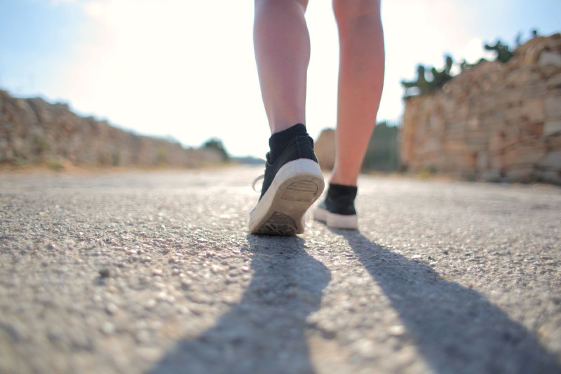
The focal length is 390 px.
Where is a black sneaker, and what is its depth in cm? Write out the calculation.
Position in the image: (288, 189)
Endpoints: (269, 233), (309, 136)
Span in the image = sqrt((309 - 269)^2 + (233 - 136)^2) = 105 px
True span ≈ 17.2 cm
Depth = focal length * true span / span in the image = 390 * 17.2 / 105 = 63.9 cm
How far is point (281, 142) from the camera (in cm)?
65.9
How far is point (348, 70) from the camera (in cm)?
79.3
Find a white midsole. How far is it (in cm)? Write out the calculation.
Position in the image: (277, 183)
Endpoints: (248, 224), (313, 161)
Span in the image = sqrt((313 - 248)^2 + (224 - 161)^2) = 91 px
True span ≈ 14.3 cm
Depth = focal length * true span / span in the image = 390 * 14.3 / 91 = 61.3 cm
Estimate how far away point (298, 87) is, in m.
0.670
